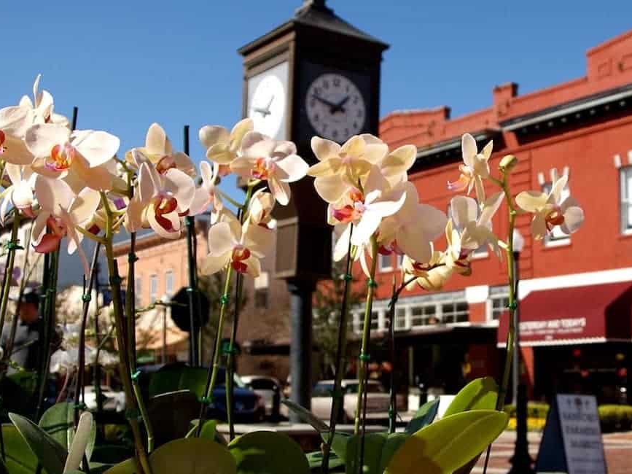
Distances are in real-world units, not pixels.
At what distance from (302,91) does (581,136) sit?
17.8m

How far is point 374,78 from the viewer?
766 cm

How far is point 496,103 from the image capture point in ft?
88.5

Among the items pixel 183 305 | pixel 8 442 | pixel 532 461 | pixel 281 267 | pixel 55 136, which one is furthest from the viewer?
pixel 532 461

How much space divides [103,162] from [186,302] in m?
1.49

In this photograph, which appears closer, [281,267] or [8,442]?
[8,442]

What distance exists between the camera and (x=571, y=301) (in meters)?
22.9

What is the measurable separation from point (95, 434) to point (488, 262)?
2601cm

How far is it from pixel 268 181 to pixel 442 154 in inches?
1039

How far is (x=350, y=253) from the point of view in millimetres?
1517

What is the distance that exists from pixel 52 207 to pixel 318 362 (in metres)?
31.2

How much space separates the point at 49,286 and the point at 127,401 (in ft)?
2.53

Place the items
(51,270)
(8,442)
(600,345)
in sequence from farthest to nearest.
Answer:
(600,345)
(51,270)
(8,442)

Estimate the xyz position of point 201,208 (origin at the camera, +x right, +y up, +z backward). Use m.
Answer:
(-0.15, 0.04, -1.41)

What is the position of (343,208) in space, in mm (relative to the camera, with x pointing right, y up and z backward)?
(37, 38, -1420)

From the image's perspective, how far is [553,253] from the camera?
968 inches

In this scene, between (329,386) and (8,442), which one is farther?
(329,386)

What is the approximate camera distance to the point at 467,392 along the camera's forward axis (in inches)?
64.7

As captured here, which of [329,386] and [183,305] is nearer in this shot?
[183,305]

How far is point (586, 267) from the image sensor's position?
77.6ft

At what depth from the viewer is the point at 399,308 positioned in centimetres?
3078

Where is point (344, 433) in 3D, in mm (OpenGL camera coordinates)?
(41, -284, -1560)

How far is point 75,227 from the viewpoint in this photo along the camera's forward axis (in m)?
1.38
